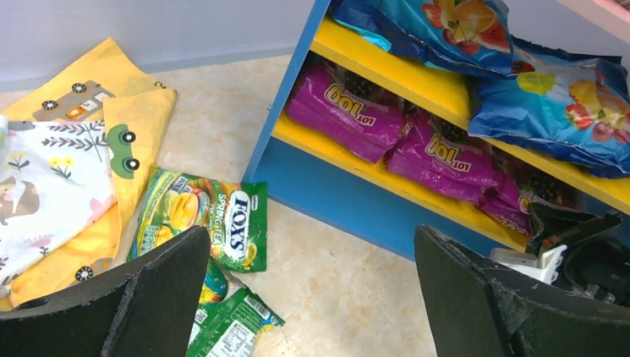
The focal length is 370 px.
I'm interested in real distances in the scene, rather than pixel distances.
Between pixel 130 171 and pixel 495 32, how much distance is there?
459mm

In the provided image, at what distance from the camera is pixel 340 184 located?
0.612 meters

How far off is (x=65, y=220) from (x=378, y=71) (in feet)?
1.264

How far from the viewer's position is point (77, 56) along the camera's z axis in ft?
1.808

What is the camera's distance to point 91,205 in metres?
0.438

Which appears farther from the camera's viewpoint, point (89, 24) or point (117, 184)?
point (89, 24)

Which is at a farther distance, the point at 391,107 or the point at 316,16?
the point at 391,107

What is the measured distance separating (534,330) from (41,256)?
0.466 m

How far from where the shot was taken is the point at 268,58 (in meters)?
0.739

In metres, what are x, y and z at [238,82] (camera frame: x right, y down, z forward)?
(-0.141, -0.175, 0.671)

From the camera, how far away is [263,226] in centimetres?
51.5

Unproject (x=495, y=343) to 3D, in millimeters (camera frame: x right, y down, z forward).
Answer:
(42, 38, 83)

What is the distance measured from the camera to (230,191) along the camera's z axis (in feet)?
1.673

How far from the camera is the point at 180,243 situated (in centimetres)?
11.8

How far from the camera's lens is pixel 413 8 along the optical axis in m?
0.342

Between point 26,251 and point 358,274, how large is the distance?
41.4 centimetres

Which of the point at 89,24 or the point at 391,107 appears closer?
the point at 391,107

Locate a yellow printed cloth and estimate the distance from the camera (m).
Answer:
(139,137), 0.513 m
